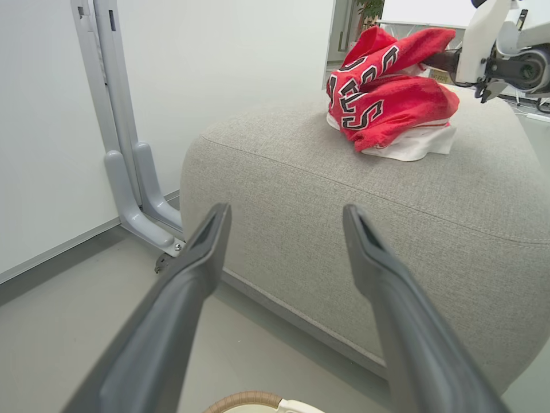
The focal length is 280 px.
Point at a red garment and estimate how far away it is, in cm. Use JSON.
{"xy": [381, 104], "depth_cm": 35.1}
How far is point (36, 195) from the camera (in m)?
0.50
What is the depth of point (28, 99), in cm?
44.4
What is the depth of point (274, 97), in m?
1.05
